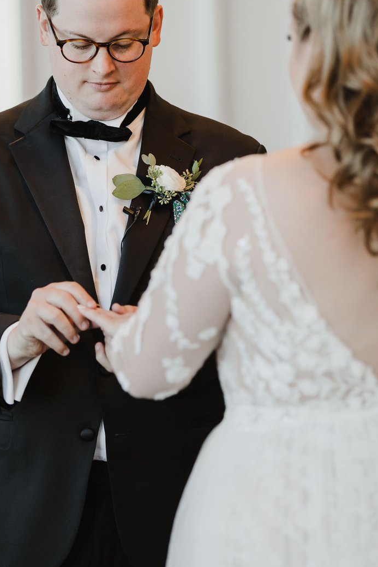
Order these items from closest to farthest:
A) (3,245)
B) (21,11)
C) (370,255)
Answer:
1. (370,255)
2. (3,245)
3. (21,11)

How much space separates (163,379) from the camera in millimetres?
1482

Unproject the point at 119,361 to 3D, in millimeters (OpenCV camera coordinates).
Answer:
(-115, 129, 1525)

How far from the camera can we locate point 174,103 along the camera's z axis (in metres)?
3.57

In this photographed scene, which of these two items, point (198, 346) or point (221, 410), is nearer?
point (198, 346)

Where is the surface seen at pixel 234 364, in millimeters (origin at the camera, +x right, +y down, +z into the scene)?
(74, 132, 1503)

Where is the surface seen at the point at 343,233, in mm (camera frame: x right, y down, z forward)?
(231, -75, 1378)

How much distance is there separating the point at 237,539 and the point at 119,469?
0.44 meters

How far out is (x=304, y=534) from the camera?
148 centimetres

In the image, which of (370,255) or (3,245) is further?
(3,245)

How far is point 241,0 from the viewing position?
3.63 metres

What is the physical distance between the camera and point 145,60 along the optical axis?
1989mm

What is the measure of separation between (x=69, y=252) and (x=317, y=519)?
2.44ft

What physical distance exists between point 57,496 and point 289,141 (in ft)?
7.28

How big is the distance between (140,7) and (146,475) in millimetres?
991

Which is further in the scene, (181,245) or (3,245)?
(3,245)

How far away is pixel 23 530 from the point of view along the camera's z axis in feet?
6.17

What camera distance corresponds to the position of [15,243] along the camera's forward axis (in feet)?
6.15

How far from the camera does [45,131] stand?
6.51 ft

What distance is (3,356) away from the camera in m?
1.79

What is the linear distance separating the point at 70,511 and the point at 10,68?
6.63 ft

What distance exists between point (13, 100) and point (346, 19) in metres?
2.31

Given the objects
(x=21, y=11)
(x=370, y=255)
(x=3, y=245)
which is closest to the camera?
(x=370, y=255)
